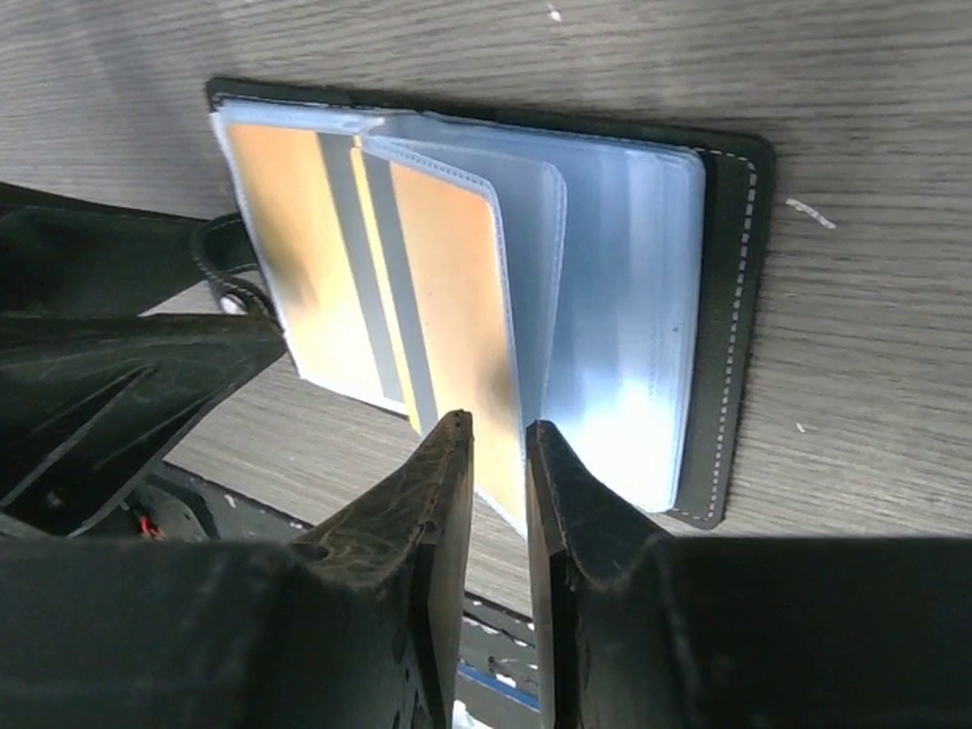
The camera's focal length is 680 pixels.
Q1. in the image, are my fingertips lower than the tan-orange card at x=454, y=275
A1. Yes.

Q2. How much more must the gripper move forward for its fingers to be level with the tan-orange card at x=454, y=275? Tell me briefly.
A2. Roughly 1.1 inches.

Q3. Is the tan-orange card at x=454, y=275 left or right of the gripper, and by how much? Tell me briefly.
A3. 0.4 inches to the left to line up with the tan-orange card at x=454, y=275.

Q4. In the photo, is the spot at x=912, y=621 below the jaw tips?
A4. Yes.

